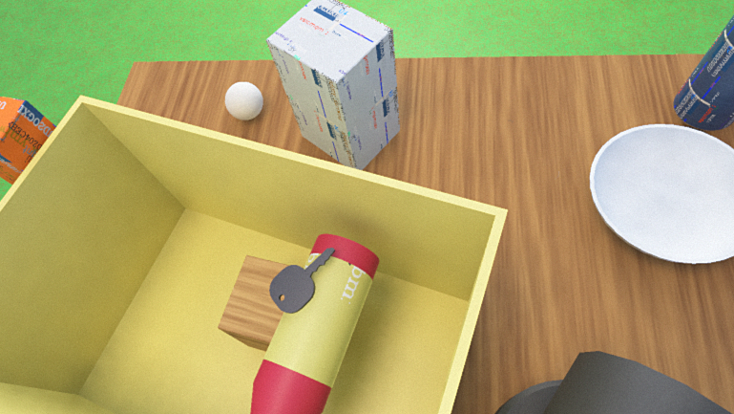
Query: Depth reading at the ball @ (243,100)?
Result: 48.9 cm
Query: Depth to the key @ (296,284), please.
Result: 29.9 cm
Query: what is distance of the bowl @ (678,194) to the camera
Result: 42.8 cm
